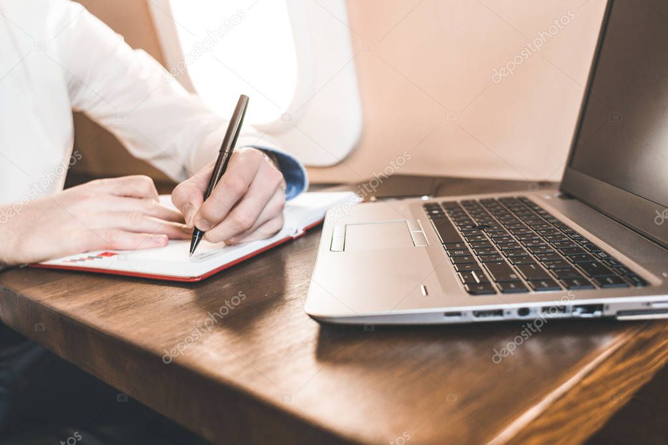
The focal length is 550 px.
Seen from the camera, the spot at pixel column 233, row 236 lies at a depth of 45.3 cm.
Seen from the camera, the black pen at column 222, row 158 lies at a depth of 46.8 cm.
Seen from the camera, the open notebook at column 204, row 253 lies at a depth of 44.1 cm.
